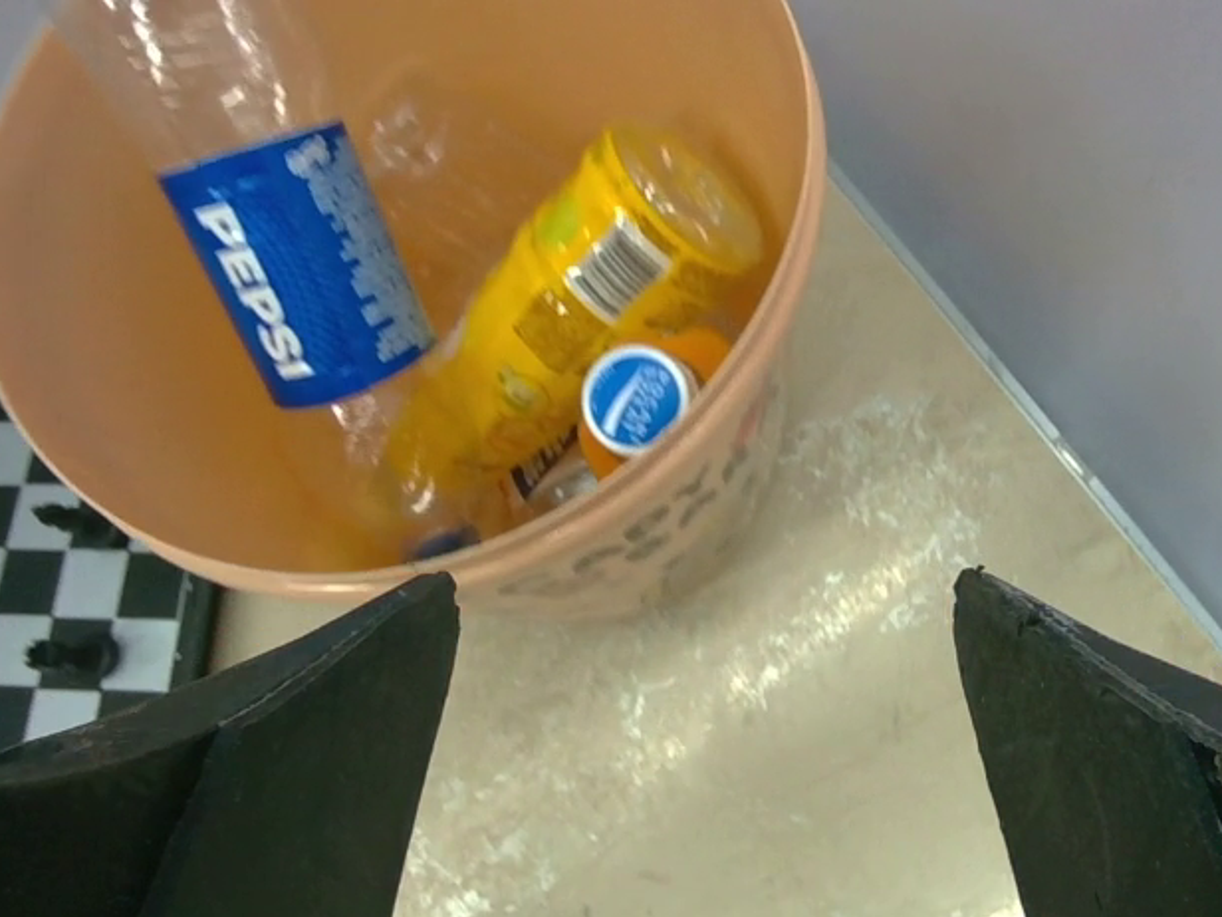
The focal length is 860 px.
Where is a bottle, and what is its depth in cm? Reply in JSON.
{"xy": [205, 68], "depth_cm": 26.2}
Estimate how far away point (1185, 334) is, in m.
0.348
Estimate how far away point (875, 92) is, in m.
0.449
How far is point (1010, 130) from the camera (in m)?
0.372
